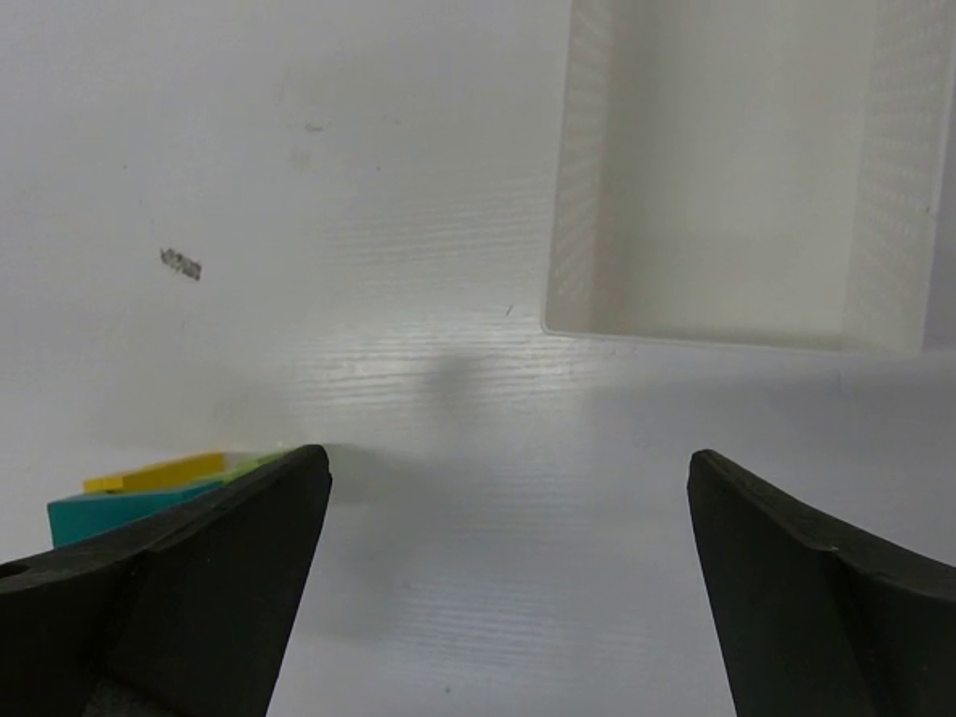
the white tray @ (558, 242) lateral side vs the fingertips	right
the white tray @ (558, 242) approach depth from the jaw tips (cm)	17.4
